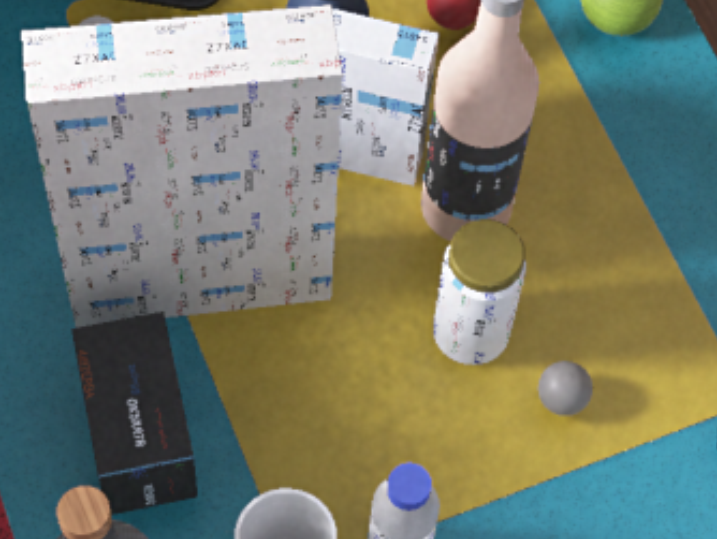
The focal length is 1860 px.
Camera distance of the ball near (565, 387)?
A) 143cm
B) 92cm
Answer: A)
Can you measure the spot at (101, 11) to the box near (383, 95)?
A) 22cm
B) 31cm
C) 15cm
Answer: B)
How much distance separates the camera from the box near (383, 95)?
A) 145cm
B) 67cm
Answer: A)
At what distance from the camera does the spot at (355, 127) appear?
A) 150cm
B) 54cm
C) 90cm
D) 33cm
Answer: A)
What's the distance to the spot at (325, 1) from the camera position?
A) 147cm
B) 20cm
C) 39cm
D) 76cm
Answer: A)
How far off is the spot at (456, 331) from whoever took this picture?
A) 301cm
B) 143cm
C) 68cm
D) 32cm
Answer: B)
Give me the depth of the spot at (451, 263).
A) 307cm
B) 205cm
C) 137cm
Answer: C)
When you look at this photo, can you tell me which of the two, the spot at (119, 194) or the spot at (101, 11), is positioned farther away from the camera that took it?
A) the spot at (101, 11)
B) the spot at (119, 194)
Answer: A)
